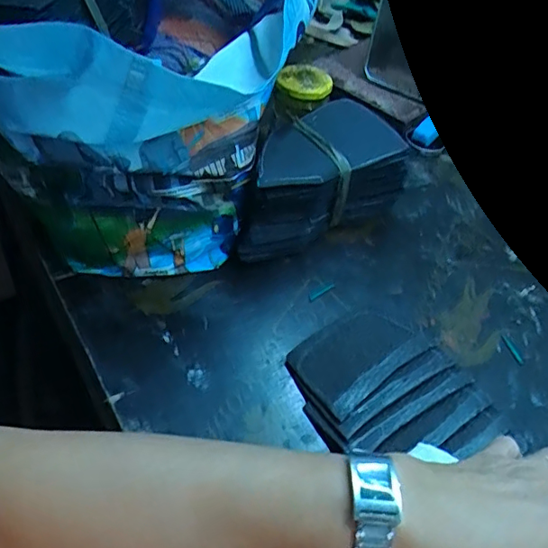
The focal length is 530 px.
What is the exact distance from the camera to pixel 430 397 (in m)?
0.386

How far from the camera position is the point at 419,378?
0.396 meters

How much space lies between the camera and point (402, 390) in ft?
1.266

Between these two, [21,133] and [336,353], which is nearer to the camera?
[21,133]

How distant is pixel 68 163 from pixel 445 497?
327mm

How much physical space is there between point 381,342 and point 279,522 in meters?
0.212

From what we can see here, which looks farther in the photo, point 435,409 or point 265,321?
point 265,321

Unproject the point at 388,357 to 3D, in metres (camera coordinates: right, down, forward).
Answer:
(0.089, 0.064, 0.407)

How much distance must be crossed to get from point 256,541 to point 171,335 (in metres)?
0.212

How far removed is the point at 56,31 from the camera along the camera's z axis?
1.071 ft

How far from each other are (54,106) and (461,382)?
34.6cm

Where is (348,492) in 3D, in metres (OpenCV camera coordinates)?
(0.034, 0.099, 0.238)

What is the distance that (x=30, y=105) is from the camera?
344 mm

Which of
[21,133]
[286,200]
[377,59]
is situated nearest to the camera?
[21,133]

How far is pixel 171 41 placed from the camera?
0.506 metres

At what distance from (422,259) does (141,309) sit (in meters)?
0.266

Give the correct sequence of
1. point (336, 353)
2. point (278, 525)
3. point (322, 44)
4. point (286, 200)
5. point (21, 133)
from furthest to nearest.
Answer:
1. point (322, 44)
2. point (286, 200)
3. point (336, 353)
4. point (21, 133)
5. point (278, 525)

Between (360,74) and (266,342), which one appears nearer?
(266,342)

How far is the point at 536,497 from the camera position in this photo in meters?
0.260

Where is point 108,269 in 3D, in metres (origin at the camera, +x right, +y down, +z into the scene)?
(-0.140, -0.004, 0.447)

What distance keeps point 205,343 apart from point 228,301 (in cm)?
5.1

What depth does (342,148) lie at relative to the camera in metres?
0.482

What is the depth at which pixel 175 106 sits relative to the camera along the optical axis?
338mm
